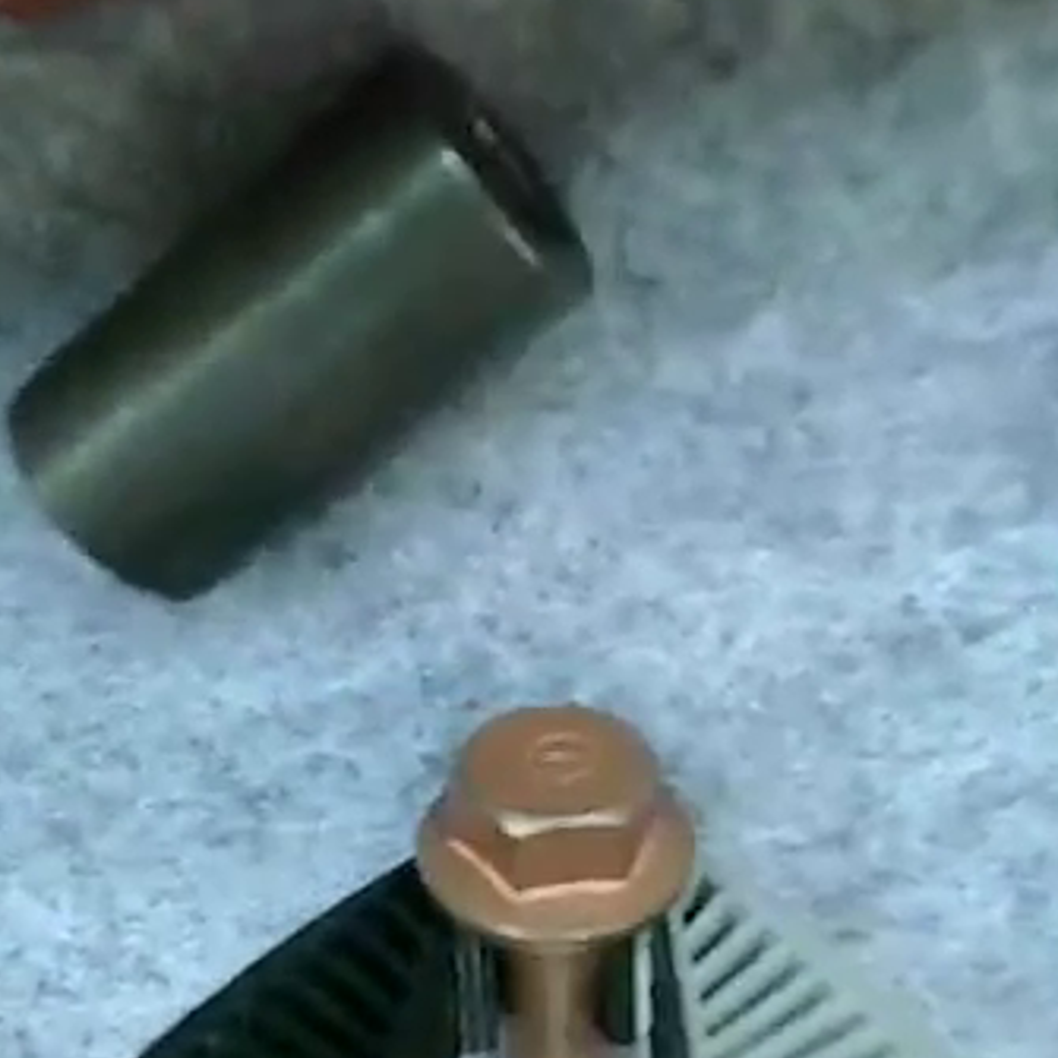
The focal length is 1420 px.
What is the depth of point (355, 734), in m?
0.111
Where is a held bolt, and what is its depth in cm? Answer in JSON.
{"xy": [551, 838], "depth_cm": 10.1}
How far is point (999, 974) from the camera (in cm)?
12.0
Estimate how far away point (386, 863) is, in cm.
11.7
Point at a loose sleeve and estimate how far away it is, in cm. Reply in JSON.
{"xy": [298, 323], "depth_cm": 8.0}
